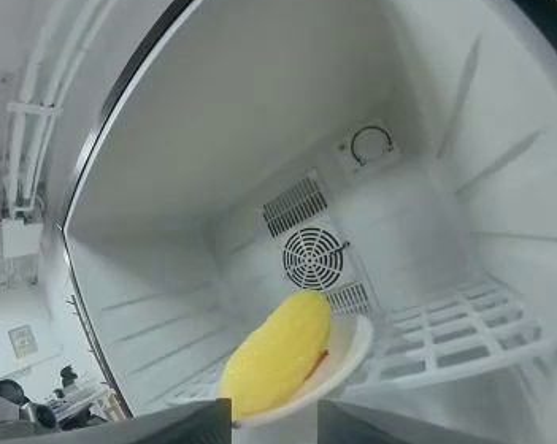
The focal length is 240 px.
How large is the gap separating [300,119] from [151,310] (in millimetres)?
287

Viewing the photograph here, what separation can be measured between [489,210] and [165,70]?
234 mm

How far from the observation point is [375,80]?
22.3 cm

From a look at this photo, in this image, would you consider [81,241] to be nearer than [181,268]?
Yes

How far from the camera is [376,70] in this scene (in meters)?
0.209

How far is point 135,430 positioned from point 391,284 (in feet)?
0.898

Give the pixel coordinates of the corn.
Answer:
[280, 349]

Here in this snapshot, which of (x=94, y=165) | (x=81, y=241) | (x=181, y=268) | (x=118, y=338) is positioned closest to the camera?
(x=94, y=165)

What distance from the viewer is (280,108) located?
23.0 cm

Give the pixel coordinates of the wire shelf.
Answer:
[472, 327]

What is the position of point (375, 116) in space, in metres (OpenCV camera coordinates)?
(0.109, -0.124, 0.268)

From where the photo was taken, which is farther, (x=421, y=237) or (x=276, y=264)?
(x=276, y=264)

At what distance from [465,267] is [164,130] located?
12.50 inches

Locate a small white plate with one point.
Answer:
(349, 346)

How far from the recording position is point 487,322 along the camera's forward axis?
0.115 metres

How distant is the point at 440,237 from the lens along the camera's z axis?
0.770 ft

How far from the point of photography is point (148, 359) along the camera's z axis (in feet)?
0.761

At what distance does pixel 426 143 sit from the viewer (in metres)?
0.228

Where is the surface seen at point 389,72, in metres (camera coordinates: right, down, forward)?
(0.101, -0.143, 0.207)

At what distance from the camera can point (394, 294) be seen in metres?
0.255
